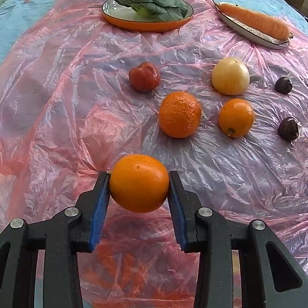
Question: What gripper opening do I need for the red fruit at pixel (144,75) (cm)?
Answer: I'd put it at 3.3 cm.

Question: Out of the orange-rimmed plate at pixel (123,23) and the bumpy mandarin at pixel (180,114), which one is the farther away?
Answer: Probably the orange-rimmed plate.

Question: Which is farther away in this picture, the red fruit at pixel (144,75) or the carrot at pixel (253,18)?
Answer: Farther: the carrot

